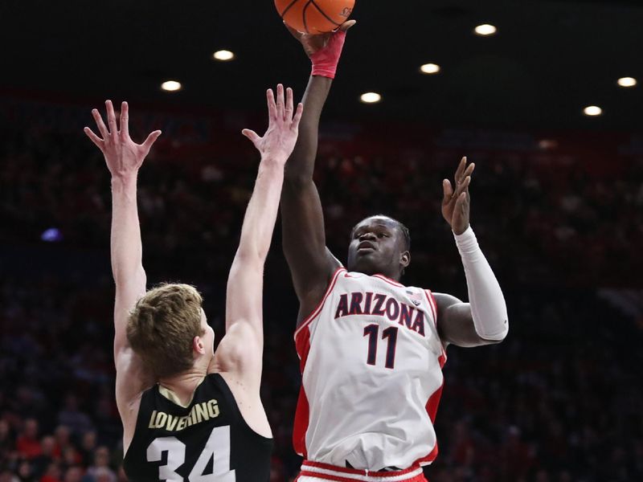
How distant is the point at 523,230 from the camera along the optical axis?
55.2ft

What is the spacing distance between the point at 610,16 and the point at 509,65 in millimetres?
2025

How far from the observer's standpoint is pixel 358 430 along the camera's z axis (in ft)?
14.4

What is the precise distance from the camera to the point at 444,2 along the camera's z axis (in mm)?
11641

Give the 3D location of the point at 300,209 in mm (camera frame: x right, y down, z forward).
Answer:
(-99, -147, 4660)

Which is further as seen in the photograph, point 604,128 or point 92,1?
point 604,128

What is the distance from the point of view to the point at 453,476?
13.2m

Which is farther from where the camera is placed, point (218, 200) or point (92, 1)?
point (218, 200)

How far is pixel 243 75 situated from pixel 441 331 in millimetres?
10517

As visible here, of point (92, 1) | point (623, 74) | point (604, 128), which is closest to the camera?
point (92, 1)

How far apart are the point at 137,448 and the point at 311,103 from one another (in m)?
2.20

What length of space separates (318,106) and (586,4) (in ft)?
26.0

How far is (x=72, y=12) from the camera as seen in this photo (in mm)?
12398

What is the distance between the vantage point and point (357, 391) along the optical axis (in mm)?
4414

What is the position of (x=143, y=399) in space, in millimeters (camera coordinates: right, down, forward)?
(-545, 486, 3084)

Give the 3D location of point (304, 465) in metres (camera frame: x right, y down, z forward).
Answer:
(-0.08, 1.01, 4.55)

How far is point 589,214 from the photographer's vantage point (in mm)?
17188

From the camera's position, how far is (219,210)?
16.0m

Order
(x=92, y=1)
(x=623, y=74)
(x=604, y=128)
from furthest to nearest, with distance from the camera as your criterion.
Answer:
1. (x=604, y=128)
2. (x=623, y=74)
3. (x=92, y=1)

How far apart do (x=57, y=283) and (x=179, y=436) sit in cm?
1231

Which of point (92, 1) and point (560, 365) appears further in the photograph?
point (560, 365)

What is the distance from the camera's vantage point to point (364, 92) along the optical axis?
15.5 meters

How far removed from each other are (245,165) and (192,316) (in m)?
13.5
